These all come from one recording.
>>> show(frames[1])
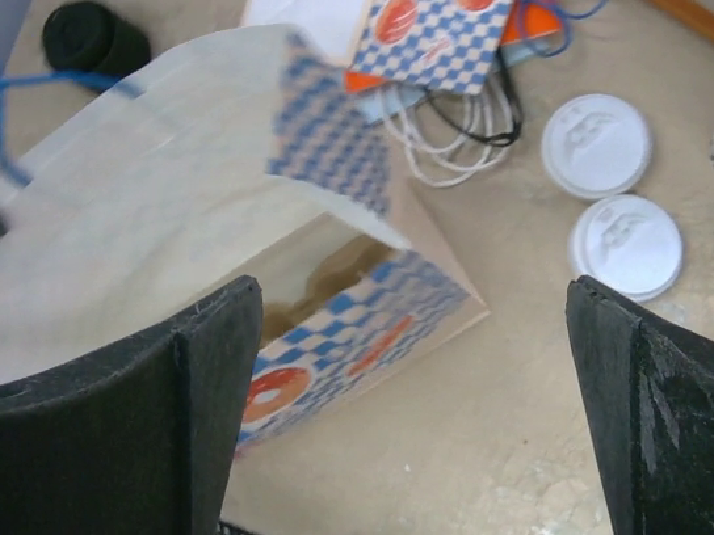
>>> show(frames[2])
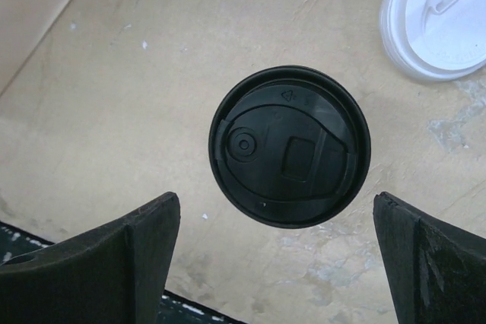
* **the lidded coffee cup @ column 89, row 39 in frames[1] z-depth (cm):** 56
